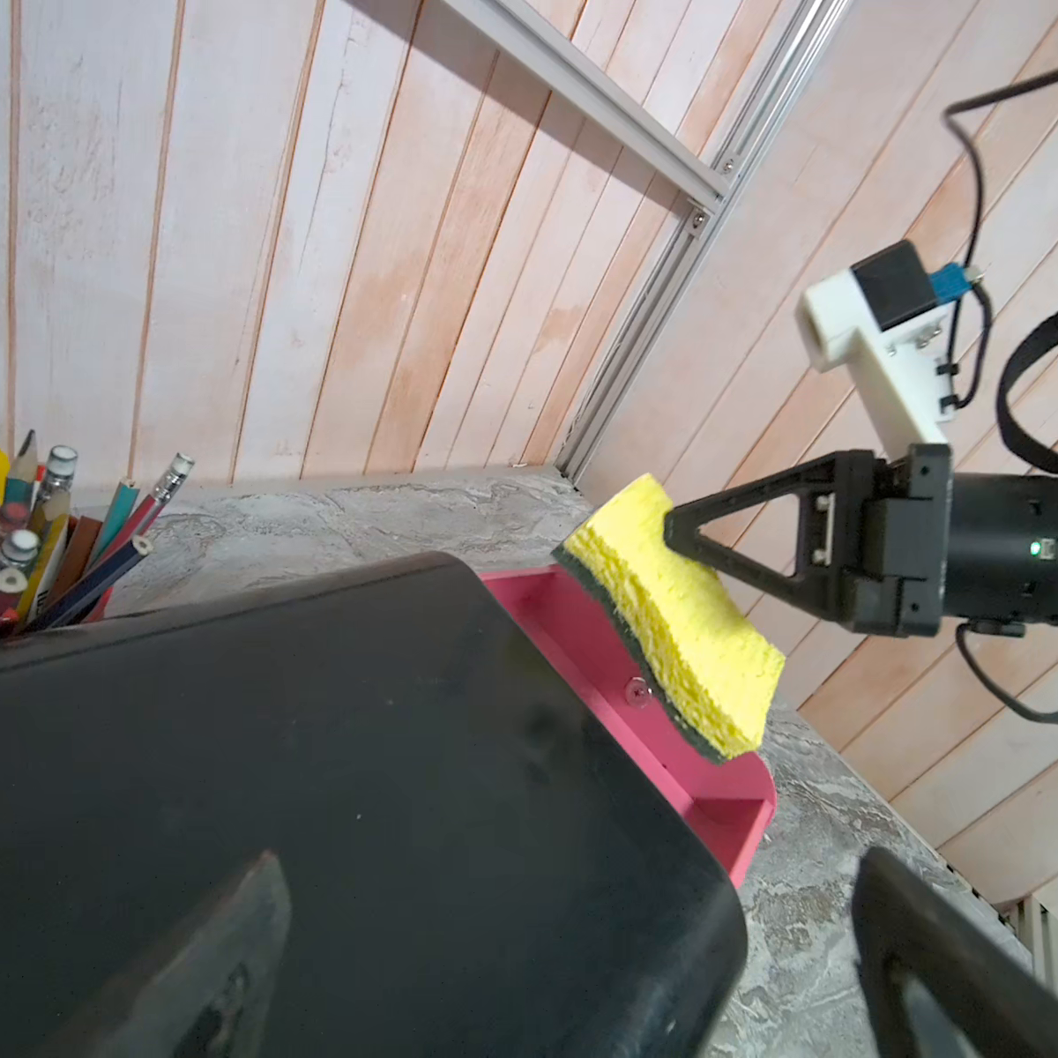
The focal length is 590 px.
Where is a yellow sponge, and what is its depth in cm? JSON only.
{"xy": [688, 631], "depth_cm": 24.2}
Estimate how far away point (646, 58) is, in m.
0.541
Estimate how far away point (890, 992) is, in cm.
8.4
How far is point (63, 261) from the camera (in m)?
0.348
